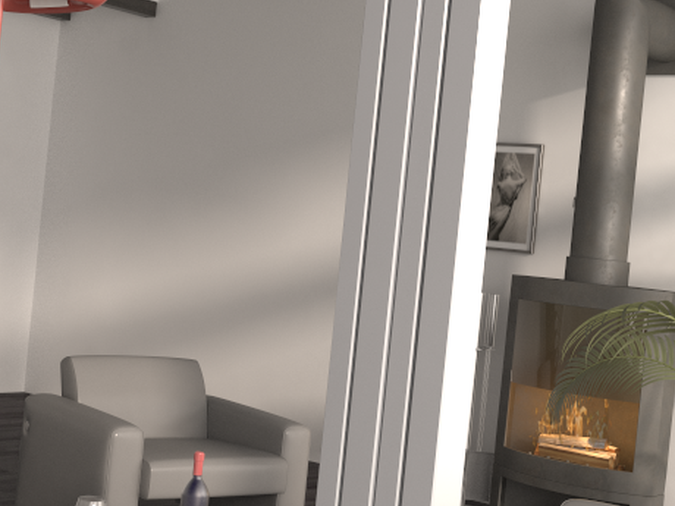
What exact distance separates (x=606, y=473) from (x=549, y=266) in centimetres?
136

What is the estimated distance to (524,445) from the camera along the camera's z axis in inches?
249

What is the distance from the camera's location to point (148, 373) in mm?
5740

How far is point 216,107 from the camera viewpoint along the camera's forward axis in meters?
8.33

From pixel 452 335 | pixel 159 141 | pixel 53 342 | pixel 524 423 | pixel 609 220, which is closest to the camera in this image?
pixel 452 335

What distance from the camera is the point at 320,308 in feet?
25.3

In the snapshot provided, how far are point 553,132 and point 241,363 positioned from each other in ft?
8.25

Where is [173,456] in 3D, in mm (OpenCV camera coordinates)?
(-638, 795, 5075)

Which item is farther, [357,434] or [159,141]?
[159,141]

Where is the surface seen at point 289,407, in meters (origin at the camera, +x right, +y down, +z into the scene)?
(-0.29, 0.92, 7.82)

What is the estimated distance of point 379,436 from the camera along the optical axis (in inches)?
54.9

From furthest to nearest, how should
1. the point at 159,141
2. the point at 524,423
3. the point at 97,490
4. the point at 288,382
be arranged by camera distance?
the point at 159,141 → the point at 288,382 → the point at 524,423 → the point at 97,490

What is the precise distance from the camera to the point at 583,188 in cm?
596

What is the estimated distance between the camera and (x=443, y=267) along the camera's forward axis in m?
1.35

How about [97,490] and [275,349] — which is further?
[275,349]

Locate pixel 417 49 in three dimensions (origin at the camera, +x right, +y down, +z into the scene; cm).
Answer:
(9, -22, 139)

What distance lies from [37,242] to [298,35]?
2694mm

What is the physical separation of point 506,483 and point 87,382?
213 centimetres

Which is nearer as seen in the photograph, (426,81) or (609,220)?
(426,81)

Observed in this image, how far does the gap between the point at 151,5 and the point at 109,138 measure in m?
0.97

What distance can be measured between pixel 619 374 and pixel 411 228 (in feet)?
13.2

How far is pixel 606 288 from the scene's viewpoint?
5.79 metres

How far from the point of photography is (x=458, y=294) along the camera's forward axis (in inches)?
53.3
